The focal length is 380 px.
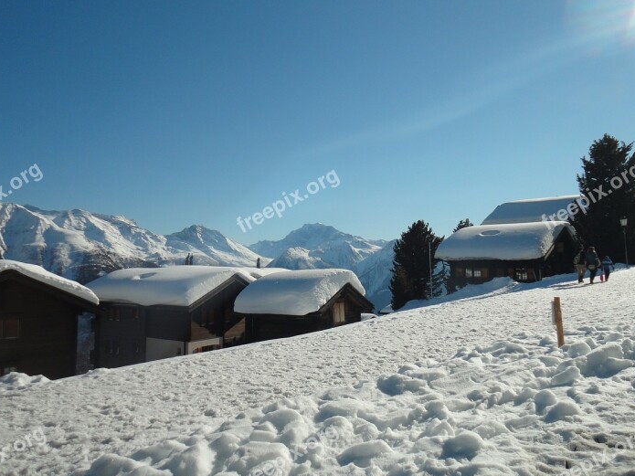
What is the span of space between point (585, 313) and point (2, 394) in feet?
45.6

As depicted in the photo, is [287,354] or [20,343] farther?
[20,343]

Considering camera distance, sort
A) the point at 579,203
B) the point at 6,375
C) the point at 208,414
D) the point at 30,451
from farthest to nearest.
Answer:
the point at 579,203 → the point at 6,375 → the point at 208,414 → the point at 30,451

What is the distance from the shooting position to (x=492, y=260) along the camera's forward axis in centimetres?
3334

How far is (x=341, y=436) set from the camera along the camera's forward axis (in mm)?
4570

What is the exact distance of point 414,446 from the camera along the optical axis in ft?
13.9

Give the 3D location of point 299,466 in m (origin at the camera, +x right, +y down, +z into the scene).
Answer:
(-0.19, 2.32, 3.95)

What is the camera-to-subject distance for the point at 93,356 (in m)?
26.6

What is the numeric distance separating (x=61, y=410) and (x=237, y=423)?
3.01m

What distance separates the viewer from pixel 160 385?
711 centimetres

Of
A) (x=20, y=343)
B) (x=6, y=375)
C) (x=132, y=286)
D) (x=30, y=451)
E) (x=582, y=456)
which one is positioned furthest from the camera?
(x=132, y=286)

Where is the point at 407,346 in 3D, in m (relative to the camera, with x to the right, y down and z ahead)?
(2.14, 2.61, 9.31)

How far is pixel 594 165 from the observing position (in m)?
32.4

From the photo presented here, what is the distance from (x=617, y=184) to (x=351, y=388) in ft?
116

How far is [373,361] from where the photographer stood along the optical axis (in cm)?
810

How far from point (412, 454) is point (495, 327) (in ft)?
24.9

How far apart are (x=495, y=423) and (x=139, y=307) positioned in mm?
24695

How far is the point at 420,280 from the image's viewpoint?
145 ft

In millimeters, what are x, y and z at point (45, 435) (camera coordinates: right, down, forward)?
(-3560, 2580, 4986)

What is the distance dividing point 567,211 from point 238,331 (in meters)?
33.2

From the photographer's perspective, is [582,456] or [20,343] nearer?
[582,456]

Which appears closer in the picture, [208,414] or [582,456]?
[582,456]

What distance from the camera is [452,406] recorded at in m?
5.30
